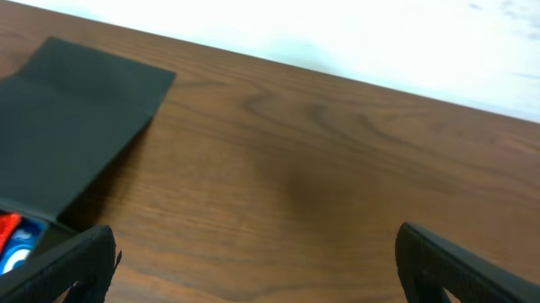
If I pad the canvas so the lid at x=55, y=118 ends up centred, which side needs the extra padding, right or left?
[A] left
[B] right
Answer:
A
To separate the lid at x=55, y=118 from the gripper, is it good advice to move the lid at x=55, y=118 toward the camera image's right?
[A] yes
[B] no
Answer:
B
